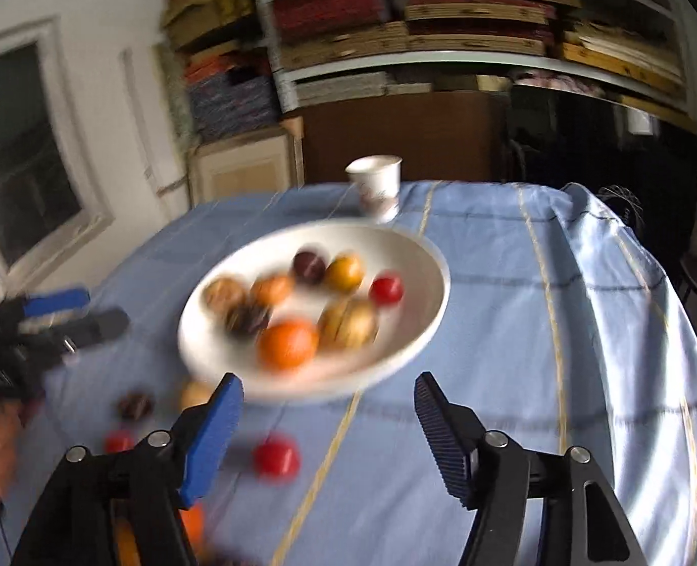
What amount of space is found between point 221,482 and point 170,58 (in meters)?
1.883

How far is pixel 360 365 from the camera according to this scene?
23.2 centimetres

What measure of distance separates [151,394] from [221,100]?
5.208ft

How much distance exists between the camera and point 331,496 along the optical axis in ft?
0.524

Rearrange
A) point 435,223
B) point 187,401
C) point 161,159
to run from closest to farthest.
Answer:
point 187,401, point 435,223, point 161,159

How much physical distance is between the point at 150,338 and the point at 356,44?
4.029 feet

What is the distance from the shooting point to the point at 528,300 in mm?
271

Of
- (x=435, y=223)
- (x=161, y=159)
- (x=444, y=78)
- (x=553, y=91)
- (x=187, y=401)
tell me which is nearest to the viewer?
(x=187, y=401)

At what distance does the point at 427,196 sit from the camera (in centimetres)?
48.6

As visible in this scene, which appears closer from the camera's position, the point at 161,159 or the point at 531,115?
the point at 531,115

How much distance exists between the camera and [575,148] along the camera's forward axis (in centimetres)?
81.9

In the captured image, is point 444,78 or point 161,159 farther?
point 161,159

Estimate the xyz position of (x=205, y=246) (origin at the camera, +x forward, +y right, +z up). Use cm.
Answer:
(48.8, -24.2, 6.5)

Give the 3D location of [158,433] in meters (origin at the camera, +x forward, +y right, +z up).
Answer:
(0.068, -0.053, -0.042)

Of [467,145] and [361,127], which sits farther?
[361,127]

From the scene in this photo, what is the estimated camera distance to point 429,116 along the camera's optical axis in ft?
3.470

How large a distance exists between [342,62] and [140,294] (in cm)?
114.9

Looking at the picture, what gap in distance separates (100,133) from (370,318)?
1524mm

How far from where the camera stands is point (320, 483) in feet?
0.550

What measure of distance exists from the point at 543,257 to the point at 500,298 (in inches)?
4.19

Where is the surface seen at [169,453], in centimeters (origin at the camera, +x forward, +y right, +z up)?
(6.2, -4.6, -4.4)

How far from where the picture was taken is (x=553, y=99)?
2.500 ft

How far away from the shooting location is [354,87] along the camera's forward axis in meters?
1.122
